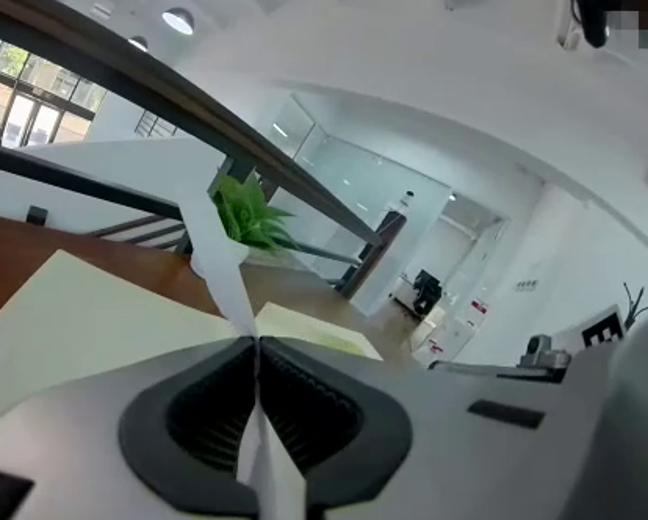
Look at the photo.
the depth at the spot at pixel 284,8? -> 254.5 cm
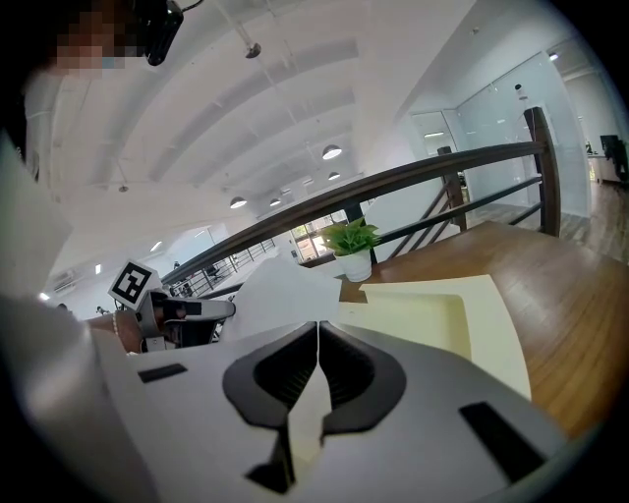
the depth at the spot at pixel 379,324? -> 25.2 cm
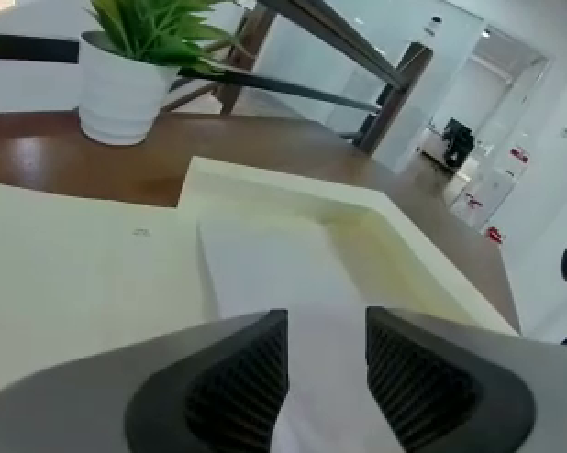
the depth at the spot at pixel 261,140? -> 45.5 cm
